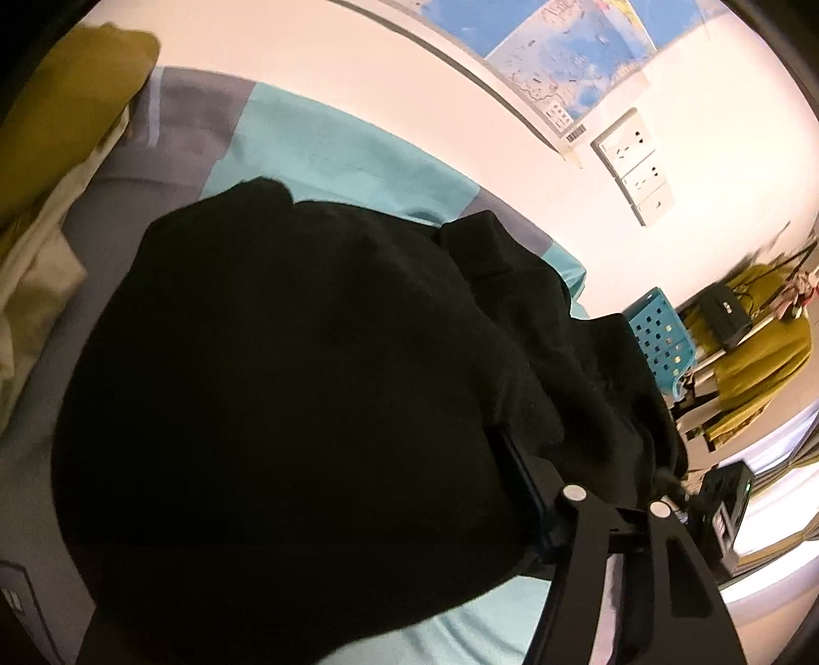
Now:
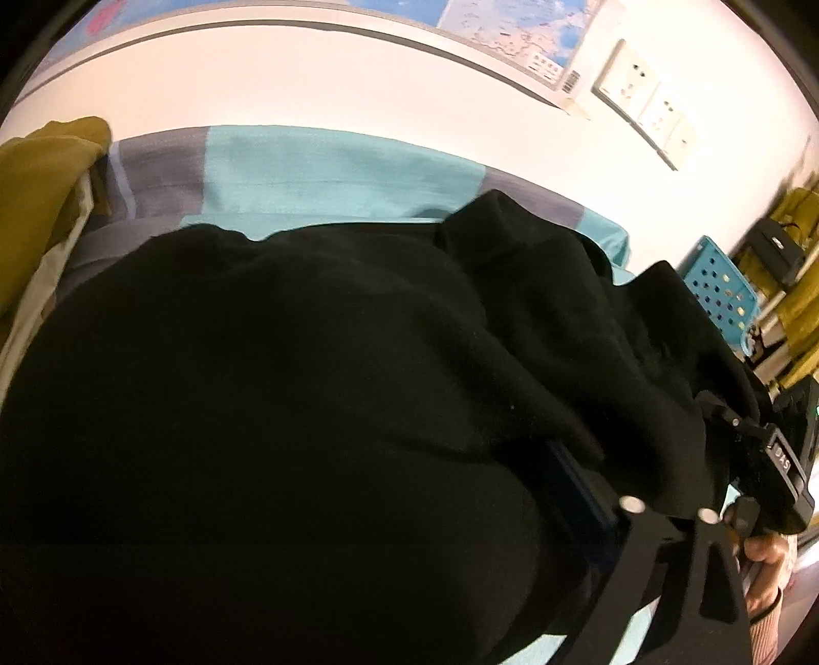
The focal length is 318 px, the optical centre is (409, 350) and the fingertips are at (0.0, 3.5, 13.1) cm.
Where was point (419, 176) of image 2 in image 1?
[424, 181]
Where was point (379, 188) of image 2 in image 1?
[388, 183]
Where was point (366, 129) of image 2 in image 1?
[394, 128]
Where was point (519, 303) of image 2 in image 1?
[506, 313]
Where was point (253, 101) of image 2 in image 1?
[305, 72]
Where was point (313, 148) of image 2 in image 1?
[347, 133]
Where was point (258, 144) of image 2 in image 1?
[298, 114]
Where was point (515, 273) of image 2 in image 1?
[504, 288]
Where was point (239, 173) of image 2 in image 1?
[272, 135]
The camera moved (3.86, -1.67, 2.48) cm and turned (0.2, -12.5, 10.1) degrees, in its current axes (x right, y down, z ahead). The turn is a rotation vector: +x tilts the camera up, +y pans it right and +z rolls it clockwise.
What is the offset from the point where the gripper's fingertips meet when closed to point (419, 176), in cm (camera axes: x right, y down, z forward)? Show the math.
Same point in image 1: (424, 181)
Lens distortion: too large to triangulate
Depth: about 25.9 cm
Right of the camera: about 1.0 cm
Down from the camera: about -16.0 cm
Offset = (right, down, depth) - fingertips = (1.0, -16.0, 25.9) - (0.0, 3.5, 13.1) = (1.0, -19.5, 12.8) cm
Would the fingertips close on that exact spot? no
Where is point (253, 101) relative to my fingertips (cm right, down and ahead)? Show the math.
Same point in image 1: (305, 72)
Lens distortion: large, but it mostly cancels out here
Without the rotation = (305, 72) rotated by (-0.2, 12.5, -10.1) degrees = (334, 106)
Disparity in x = 334 - 253 = 81 px
Pixels from centre = 334 - 409 = -75 px
Depth = (focal length * move right - pixels from centre * move ahead) / disparity = (318 * 3.86 - (-75) * 2.48) / 81 = (1227.48 - (-186)) / 81 = 1413.48 / 81 = 17.5 cm
Right of the camera: about -12.7 cm
Down from the camera: about -20.4 cm
Offset = (right, down, depth) - fingertips = (-12.7, -20.4, 17.5) - (0.0, 3.5, 13.1) = (-12.7, -23.9, 4.4) cm
Would the fingertips close on that exact spot? no
